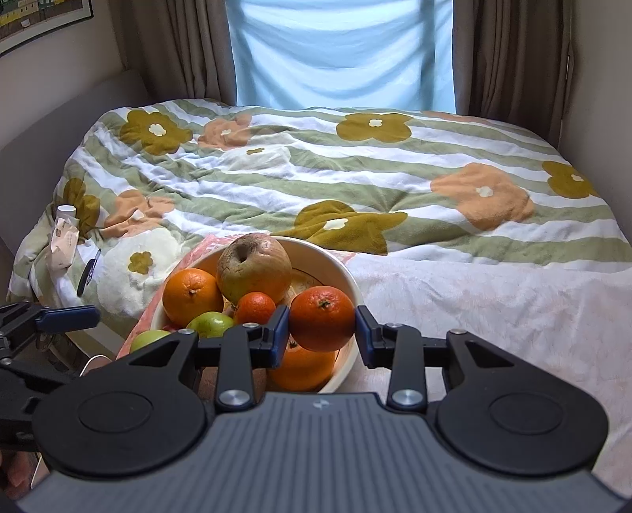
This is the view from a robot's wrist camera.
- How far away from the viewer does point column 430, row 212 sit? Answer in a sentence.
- The distance between the lens and point column 430, row 212 is 632 mm.
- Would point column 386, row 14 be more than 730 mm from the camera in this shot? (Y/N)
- Y
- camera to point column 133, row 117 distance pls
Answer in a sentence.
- Point column 133, row 117 appears at a camera distance of 947 mm.
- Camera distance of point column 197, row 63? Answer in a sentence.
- Point column 197, row 63 lies at roughly 1175 mm from the camera.
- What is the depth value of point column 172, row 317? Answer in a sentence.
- Point column 172, row 317 has a depth from the camera of 245 mm.
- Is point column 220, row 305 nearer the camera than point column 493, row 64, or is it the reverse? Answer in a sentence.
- Weighing point column 220, row 305 against point column 493, row 64 for camera distance, the nearer is point column 220, row 305.
